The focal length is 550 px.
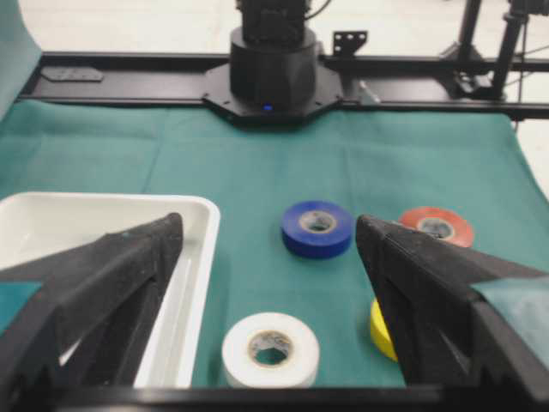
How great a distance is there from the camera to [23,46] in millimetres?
848

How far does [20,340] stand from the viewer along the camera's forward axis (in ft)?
0.29

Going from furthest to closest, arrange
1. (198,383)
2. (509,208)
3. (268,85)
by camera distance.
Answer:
1. (268,85)
2. (509,208)
3. (198,383)

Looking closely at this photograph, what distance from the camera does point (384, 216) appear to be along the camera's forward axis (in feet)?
1.97

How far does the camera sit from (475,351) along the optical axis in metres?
0.10

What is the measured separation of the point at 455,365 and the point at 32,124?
0.73m

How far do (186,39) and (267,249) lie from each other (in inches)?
88.68

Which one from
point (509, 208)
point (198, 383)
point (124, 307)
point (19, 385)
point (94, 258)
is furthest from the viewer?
point (509, 208)

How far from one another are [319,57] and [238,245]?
1.570 feet

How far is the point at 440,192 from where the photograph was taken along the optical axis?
63.9 cm

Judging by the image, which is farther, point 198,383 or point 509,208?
point 509,208

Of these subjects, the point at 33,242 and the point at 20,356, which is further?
the point at 33,242

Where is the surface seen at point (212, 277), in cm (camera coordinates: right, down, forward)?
(-5.2, 7.3, 52.1)

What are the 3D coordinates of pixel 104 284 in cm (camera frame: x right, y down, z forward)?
(-3.1, 1.6, 10.4)

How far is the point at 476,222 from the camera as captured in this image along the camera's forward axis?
0.59 meters

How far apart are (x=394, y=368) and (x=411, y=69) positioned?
23.95 inches

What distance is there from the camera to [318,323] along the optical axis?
47.7 centimetres

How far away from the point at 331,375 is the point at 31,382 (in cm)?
37.5

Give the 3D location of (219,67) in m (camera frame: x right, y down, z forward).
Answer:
(-0.074, -0.211, 0.858)

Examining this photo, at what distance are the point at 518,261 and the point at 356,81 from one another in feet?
1.40

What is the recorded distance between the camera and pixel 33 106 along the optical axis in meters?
0.77

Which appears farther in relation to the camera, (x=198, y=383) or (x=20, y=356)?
(x=198, y=383)

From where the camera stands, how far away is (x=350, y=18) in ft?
9.99
